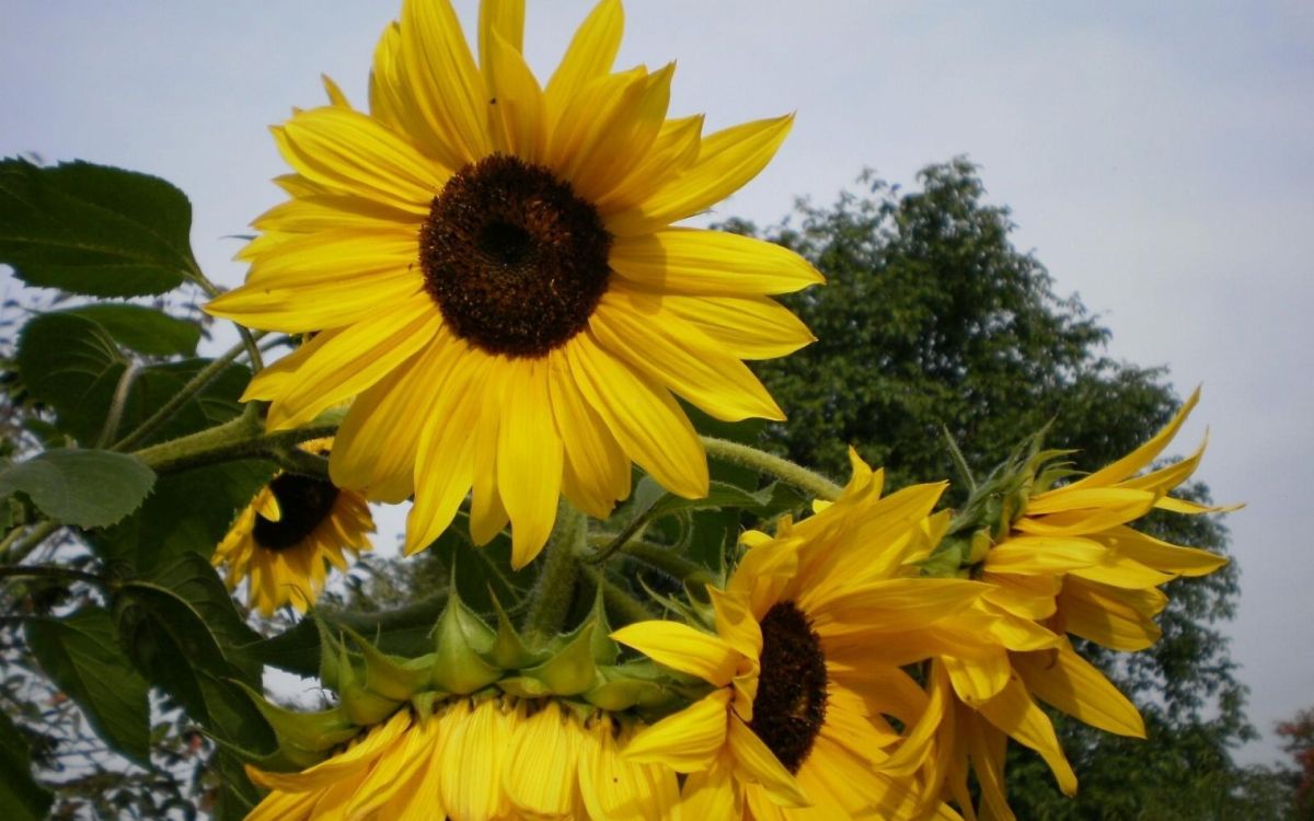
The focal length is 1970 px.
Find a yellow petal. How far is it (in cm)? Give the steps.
Position in the image: (447, 449)
Opposite edges: (421, 550), (471, 349)
Size in pixels = sqrt((471 - 421)^2 + (550 - 349)^2) = 207 px
True size ≈ 6.3 cm
Depth = focal length * true size / size in pixels = 1970 * 6.3 / 207 = 60.0 cm
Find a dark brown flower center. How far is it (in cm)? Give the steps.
Position in the image: (514, 256)
Opposite edges: (467, 166), (558, 346)
Size in pixels = sqrt((558 - 467)^2 + (346 - 166)^2) = 202 px
True size ≈ 6.5 cm
Depth = focal length * true size / size in pixels = 1970 * 6.5 / 202 = 63.4 cm
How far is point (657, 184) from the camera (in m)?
0.60
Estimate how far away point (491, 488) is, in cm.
59.5
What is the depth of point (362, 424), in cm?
59.9
